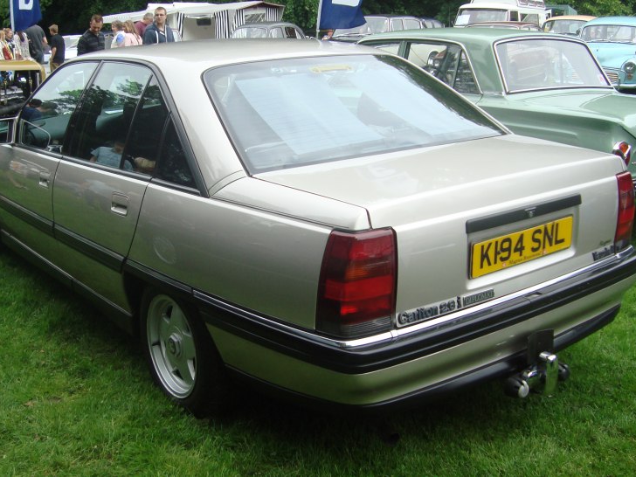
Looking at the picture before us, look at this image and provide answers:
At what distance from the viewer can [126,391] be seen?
329 centimetres

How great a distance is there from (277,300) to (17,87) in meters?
10.3

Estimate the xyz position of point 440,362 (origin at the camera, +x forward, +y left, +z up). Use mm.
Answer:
(2429, -411, -418)

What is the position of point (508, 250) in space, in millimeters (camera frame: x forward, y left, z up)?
(2591, -679, -42)

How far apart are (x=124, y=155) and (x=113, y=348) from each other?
1.12m

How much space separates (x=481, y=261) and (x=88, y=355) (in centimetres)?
221

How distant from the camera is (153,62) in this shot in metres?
3.31

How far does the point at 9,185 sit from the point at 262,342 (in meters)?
2.66

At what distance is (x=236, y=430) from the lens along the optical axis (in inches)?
117

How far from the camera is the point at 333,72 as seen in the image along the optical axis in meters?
3.35

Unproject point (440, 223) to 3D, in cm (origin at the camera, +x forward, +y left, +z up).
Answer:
(237, -40, 5)

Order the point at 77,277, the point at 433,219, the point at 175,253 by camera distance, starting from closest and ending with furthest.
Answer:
the point at 433,219 < the point at 175,253 < the point at 77,277

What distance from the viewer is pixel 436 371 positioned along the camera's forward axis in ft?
8.02

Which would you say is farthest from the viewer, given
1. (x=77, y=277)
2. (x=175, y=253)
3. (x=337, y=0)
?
(x=337, y=0)

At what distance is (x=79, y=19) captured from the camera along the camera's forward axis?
3616cm

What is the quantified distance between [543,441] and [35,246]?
3.00 m

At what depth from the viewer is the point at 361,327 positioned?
231 cm

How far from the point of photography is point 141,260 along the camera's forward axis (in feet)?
9.89

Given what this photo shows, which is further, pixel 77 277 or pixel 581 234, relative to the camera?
pixel 77 277

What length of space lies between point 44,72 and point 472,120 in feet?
33.2

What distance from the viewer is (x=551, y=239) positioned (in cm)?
274

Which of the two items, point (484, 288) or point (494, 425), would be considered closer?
point (484, 288)

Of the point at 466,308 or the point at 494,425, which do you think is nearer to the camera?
the point at 466,308
